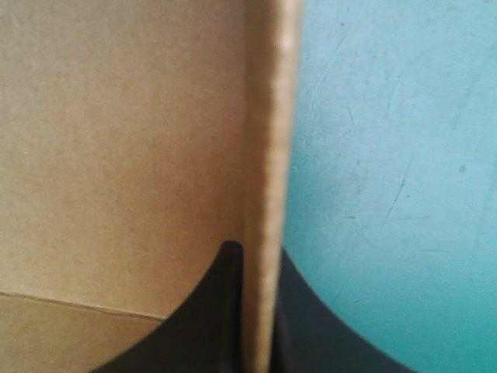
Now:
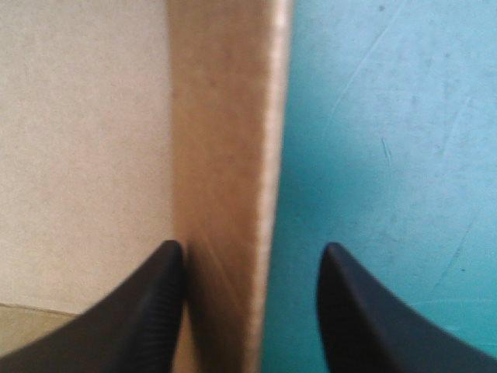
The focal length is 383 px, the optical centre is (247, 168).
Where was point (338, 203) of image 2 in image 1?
[321, 153]
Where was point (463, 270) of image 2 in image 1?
[408, 196]
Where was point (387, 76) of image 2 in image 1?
[349, 66]
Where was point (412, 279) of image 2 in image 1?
[375, 205]
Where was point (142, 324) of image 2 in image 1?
on the gripper
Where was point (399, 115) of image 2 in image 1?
[358, 91]
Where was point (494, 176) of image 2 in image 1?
[421, 129]
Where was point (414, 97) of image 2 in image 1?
[366, 79]
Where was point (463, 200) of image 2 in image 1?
[403, 147]
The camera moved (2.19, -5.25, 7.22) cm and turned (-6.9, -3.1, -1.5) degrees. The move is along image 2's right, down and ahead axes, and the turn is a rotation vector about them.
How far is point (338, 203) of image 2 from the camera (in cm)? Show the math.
Same point in image 1: (321, 153)
Lens distortion: small
Corrected for the turn = (321, 153) rotated by (6.9, 3.1, 1.5) degrees = (345, 108)
Disparity in y = 108 - 203 = -95 px
Pixels from centre = 108 - 168 = -60 px
Depth = (focal length * move down - pixels from centre * move ahead) / disparity = (383 * (-5.25) - (-60) * 7.22) / (-95) = (-2010.75 - (-433.2)) / (-95) = -1577.55 / (-95) = 16.6 cm
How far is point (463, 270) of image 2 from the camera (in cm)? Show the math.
Same point in image 1: (408, 196)
Lens distortion: small
Corrected for the turn = (408, 196) rotated by (6.9, 3.1, 1.5) degrees = (432, 155)
Disparity in y = 155 - 270 = -115 px
Pixels from centre = 155 - 168 = -13 px
Depth = (focal length * move down - pixels from centre * move ahead) / disparity = (383 * (-5.25) - (-13) * 7.22) / (-115) = (-2010.75 - (-93.86)) / (-115) = -1916.89 / (-115) = 16.7 cm
